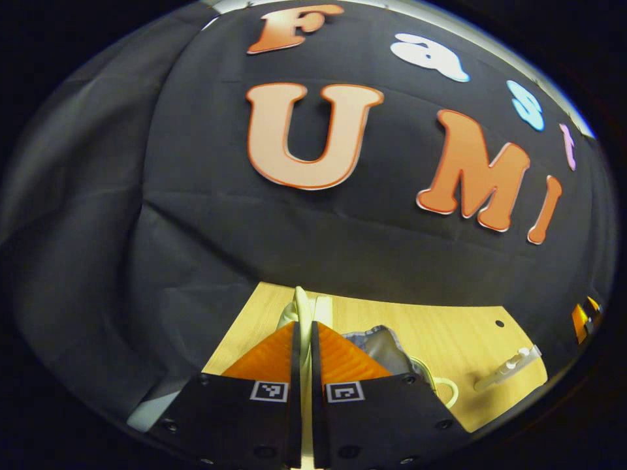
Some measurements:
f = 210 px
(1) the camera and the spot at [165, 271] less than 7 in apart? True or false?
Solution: False.
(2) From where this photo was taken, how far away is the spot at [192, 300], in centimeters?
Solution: Approximately 46.5 cm.
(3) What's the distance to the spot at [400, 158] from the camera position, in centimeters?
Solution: Approximately 27.8 cm.
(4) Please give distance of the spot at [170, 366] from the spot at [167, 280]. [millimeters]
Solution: Approximately 362 mm.
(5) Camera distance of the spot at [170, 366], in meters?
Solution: Approximately 0.428 m.
